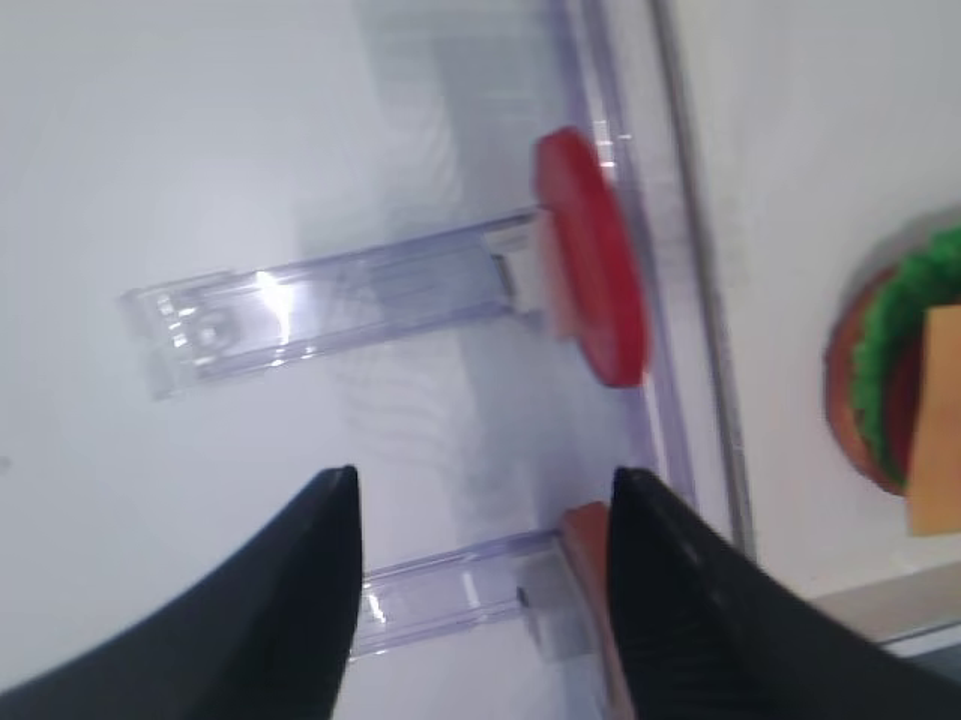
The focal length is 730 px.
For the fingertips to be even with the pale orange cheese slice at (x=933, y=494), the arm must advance 0.122 m.
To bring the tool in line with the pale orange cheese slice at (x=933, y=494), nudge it right.
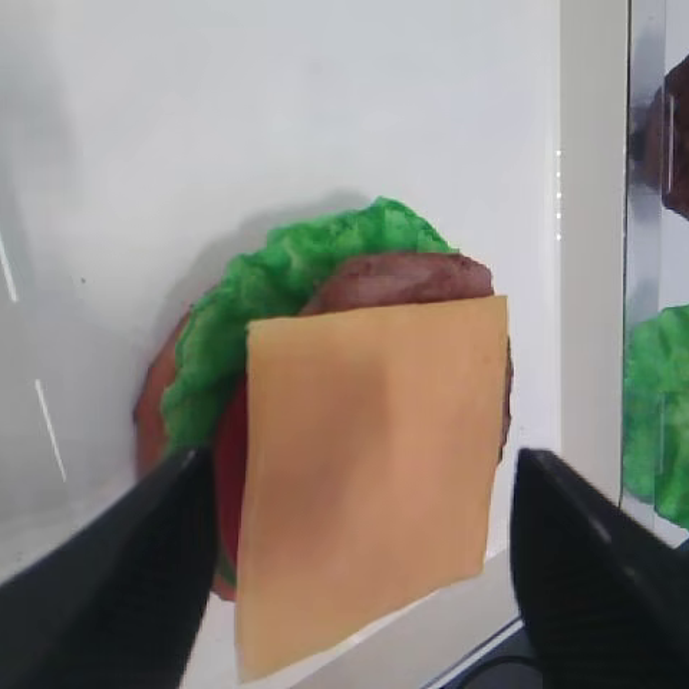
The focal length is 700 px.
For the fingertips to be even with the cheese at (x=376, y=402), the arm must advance 0.047 m.
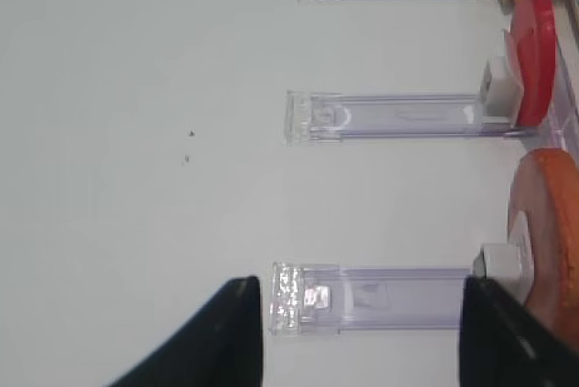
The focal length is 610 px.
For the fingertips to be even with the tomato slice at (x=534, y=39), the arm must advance 0.240 m.
